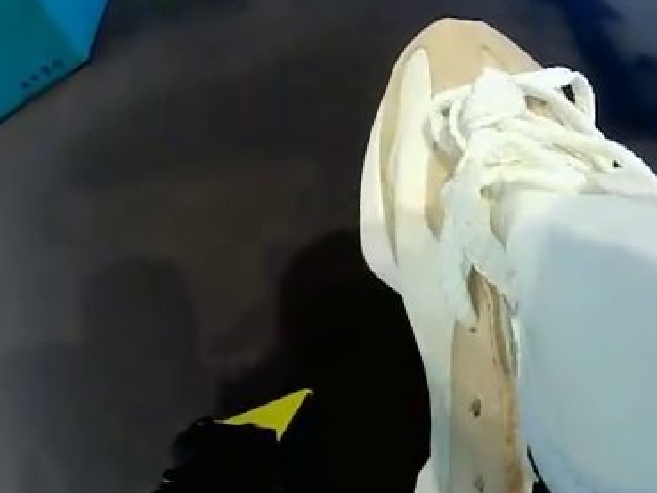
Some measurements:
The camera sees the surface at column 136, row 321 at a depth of 18.2cm.
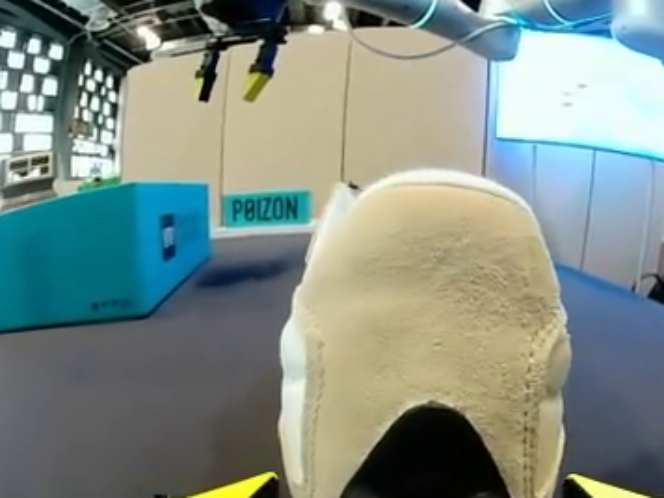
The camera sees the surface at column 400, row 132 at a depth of 219.3cm.
